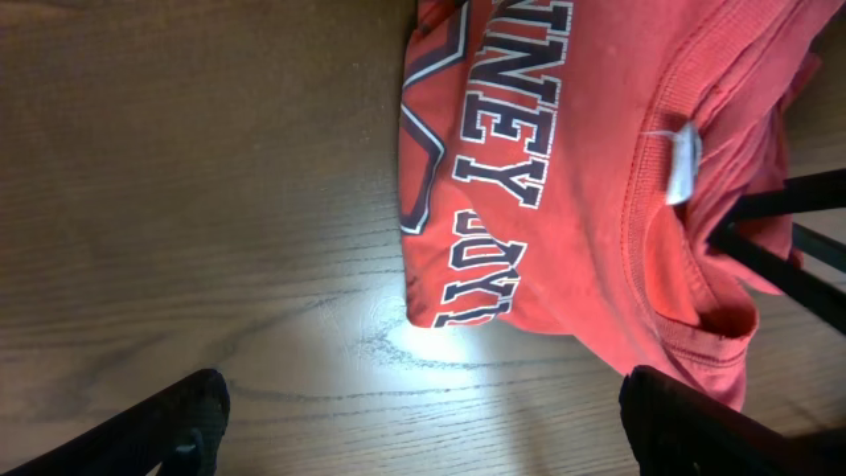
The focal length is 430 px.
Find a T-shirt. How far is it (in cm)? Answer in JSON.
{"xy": [550, 246], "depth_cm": 19.8}
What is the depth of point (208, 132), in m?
0.236
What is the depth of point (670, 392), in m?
0.079
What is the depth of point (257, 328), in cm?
27.1
